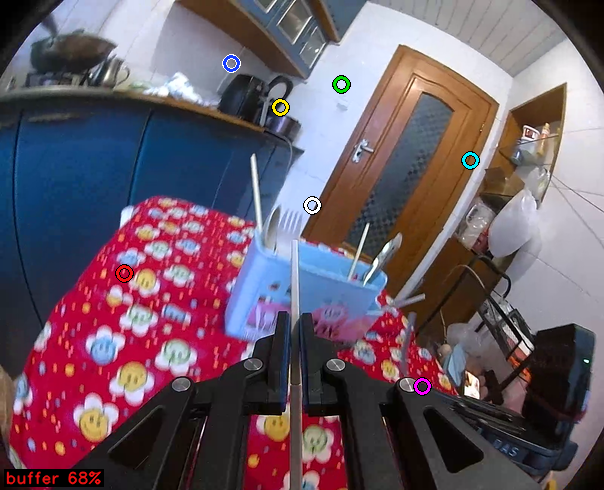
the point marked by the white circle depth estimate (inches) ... 64.8
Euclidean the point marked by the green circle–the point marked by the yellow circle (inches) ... 19.2
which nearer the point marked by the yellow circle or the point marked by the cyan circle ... point marked by the cyan circle
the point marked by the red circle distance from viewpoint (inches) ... 9.0
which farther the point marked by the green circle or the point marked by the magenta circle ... point marked by the green circle
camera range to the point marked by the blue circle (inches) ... 39.6
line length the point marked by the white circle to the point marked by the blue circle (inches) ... 45.3
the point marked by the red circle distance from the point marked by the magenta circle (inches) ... 12.0
